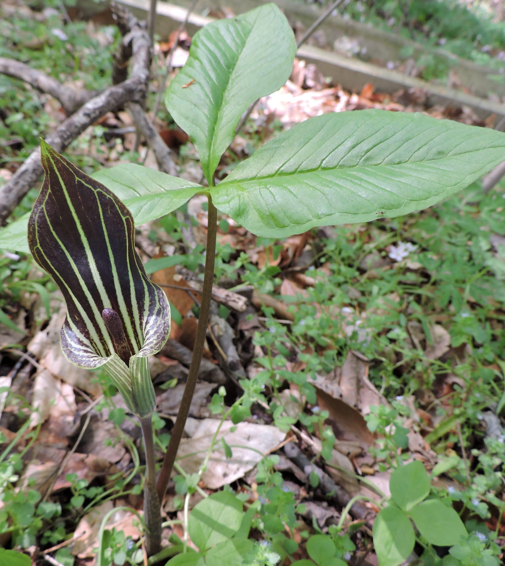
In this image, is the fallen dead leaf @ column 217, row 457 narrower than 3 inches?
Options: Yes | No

Yes

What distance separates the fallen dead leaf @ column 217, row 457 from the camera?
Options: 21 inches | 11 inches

11 inches

